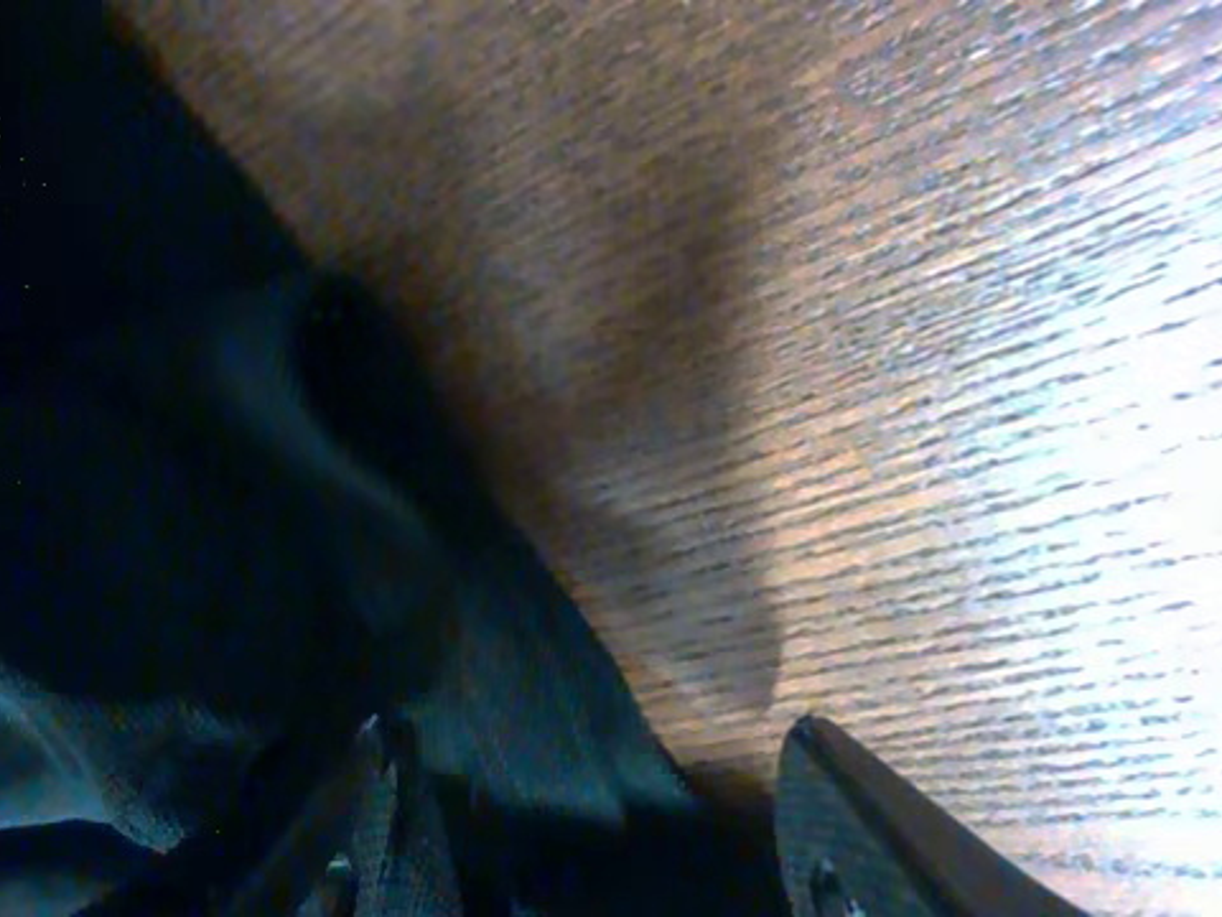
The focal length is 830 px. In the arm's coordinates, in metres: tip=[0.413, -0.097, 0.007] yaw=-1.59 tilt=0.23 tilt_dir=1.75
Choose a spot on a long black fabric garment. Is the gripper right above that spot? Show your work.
Long black fabric garment: at (151, 551)
Spot straight below the gripper: (607, 674)
Offset right in the image: about -0.056 m
Offset up in the image: about 0.017 m
Image right, in the arm's axes = (cos(yaw), sin(yaw)) = (cos(-1.59), sin(-1.59)) = (-0.019, -1.000)
Image up, in the arm's axes = (-sin(yaw), cos(yaw)) = (1.000, -0.019)
Move = offset right * image right + offset up * image up = -0.056 * (-0.019, -1.000) + 0.017 * (1.000, -0.019) = (0.018, 0.056) m
Target = tip + move = (0.413, -0.097) + (0.018, 0.056) = (0.431, -0.041) m
Length of the move = sqrt(0.018^2 + 0.056^2) = 0.059 m
Lined up (within 0.02 m)? 0.059 >= 0.02, so no
